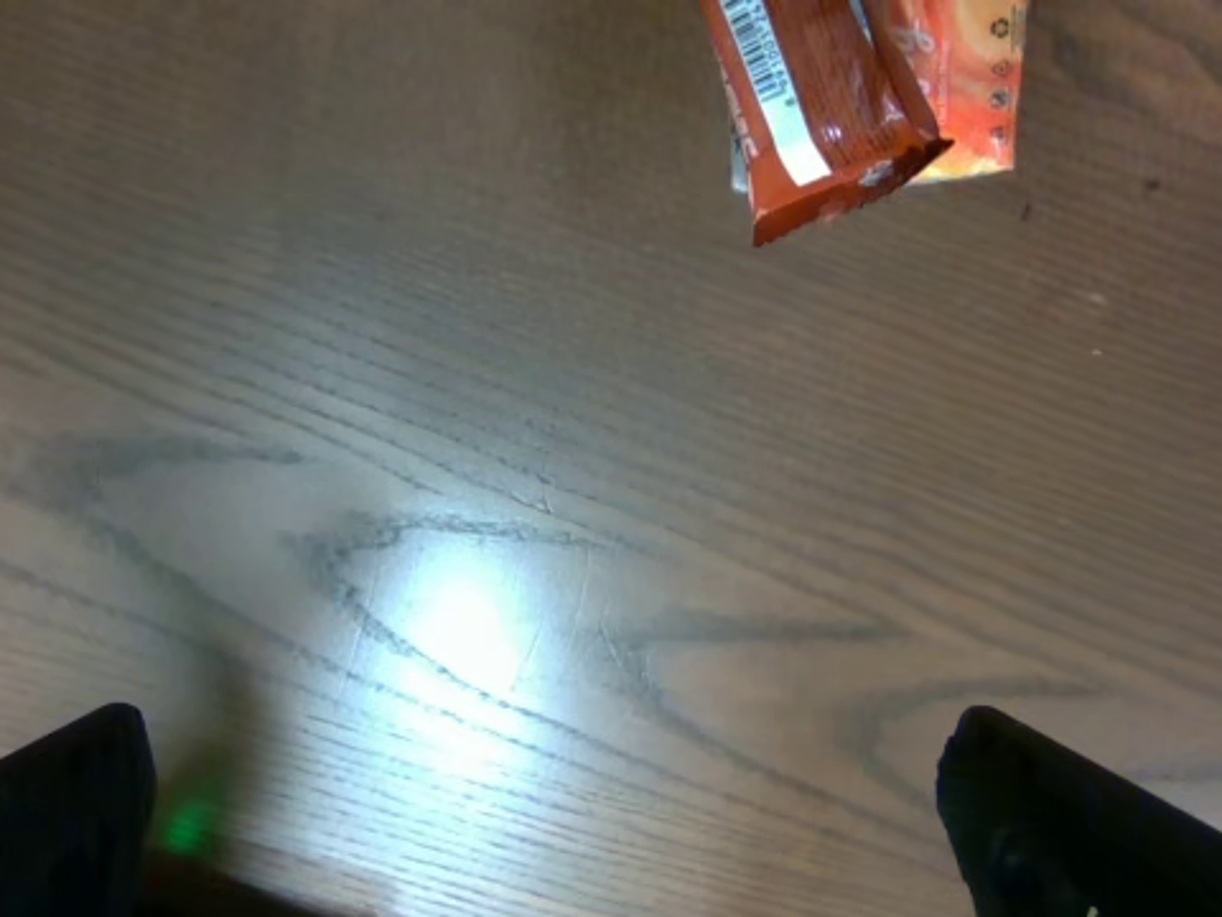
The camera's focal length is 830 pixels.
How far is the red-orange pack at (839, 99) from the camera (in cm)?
19.3
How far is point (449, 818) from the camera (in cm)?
32.5
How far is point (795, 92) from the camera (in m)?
0.20
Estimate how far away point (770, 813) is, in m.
0.33
